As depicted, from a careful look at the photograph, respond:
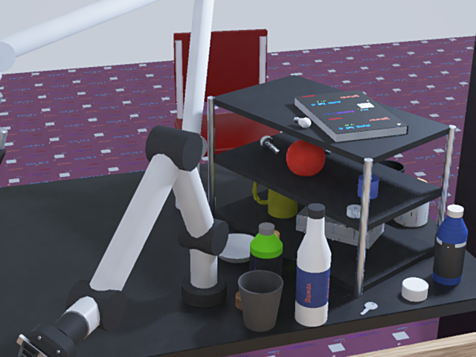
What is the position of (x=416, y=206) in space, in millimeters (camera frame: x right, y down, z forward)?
(356, 56, 1678)

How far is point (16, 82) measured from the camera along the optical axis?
18.724 feet

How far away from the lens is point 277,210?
1899mm

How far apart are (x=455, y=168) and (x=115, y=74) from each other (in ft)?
8.403

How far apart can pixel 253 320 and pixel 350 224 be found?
0.266 meters

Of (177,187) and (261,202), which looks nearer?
(177,187)

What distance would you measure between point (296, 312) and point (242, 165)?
40.4 centimetres

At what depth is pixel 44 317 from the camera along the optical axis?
1.563m

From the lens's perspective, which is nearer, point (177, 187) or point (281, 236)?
point (177, 187)

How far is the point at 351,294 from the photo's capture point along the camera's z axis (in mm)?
1644

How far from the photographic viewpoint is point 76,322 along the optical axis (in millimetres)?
1268

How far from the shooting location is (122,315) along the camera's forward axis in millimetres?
1367

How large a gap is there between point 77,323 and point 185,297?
36.4cm

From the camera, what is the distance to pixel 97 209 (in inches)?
77.54

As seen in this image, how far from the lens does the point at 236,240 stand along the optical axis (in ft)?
5.926

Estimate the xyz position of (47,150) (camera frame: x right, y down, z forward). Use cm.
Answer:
(-105.1, -15.4, 463.9)

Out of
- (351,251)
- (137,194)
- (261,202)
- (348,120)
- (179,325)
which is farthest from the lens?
(261,202)
